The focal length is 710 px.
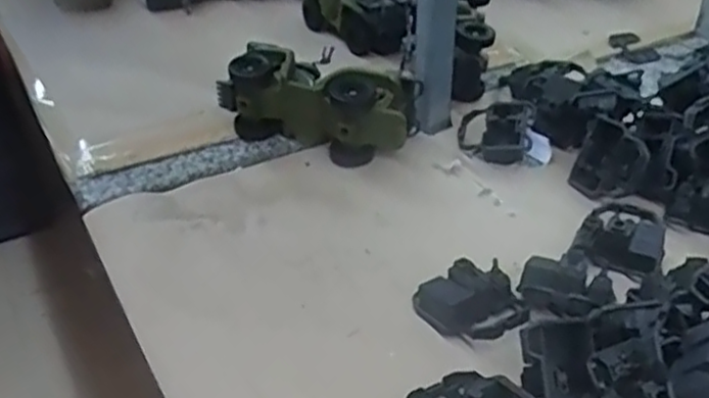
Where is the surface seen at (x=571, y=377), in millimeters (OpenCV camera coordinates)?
(136, 112, 448)

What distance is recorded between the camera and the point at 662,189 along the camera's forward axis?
2.087 feet

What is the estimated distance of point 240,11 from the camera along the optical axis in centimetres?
114.3

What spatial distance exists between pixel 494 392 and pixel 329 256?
7.86 inches

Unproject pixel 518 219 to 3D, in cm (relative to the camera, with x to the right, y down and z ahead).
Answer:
(14.4, 1.8, 62.8)

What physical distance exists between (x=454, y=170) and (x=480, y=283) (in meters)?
0.20

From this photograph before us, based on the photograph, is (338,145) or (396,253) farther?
(338,145)

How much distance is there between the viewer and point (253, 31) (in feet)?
3.68

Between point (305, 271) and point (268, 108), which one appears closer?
point (305, 271)

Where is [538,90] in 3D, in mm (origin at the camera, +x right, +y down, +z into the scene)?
(193, -114, 747)

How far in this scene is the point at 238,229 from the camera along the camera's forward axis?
63.7cm

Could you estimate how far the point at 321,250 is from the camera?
596 millimetres

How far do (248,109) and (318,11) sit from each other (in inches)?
12.42

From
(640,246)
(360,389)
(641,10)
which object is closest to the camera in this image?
(360,389)

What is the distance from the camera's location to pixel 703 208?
0.60 meters

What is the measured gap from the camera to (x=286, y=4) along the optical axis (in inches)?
44.51

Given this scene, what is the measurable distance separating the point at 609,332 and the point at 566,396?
0.05 m

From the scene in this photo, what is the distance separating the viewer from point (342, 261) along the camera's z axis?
1.929 feet

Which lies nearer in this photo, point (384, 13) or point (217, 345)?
point (217, 345)

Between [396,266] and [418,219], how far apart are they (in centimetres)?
7.2

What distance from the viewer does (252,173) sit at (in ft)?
2.35

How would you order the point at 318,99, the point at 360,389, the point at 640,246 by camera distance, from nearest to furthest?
1. the point at 360,389
2. the point at 640,246
3. the point at 318,99

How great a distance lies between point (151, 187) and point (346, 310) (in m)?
0.26
